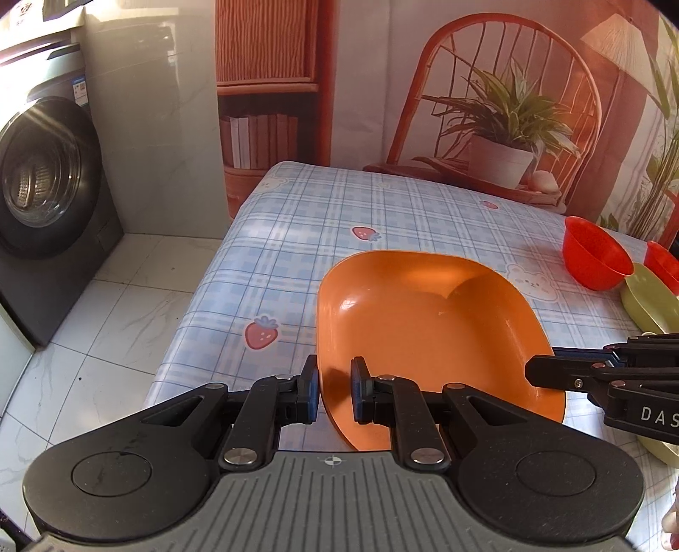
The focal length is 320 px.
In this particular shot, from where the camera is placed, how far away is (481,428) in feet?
0.214

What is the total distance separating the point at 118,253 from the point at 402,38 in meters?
1.226

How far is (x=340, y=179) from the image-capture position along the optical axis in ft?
1.440

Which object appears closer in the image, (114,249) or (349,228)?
(349,228)

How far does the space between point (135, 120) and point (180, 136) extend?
199mm

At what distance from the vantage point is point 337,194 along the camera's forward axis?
0.404 m

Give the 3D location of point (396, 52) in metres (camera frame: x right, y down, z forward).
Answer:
(0.100, -0.372, 0.392)

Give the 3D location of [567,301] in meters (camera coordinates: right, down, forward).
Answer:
(0.268, 0.016, 0.290)

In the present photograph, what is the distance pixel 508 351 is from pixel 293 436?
148 millimetres

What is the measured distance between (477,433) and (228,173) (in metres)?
0.625

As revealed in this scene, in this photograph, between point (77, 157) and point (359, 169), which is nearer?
point (359, 169)

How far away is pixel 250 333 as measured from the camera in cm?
24.3

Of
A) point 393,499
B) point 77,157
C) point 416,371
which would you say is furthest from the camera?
point 77,157

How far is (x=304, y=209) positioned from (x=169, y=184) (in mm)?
891

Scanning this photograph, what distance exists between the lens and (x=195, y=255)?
3.550 feet

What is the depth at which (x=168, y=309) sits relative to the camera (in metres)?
0.897

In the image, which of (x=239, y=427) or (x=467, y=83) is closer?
(x=239, y=427)

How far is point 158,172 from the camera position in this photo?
38.29 inches

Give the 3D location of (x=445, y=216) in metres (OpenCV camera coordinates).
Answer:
(0.146, -0.092, 0.387)

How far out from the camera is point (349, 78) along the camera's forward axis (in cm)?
43.2

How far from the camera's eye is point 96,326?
2.682ft

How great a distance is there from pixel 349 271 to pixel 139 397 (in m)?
0.775

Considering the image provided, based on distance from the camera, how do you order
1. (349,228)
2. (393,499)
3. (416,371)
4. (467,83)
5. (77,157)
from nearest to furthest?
1. (393,499)
2. (416,371)
3. (349,228)
4. (467,83)
5. (77,157)
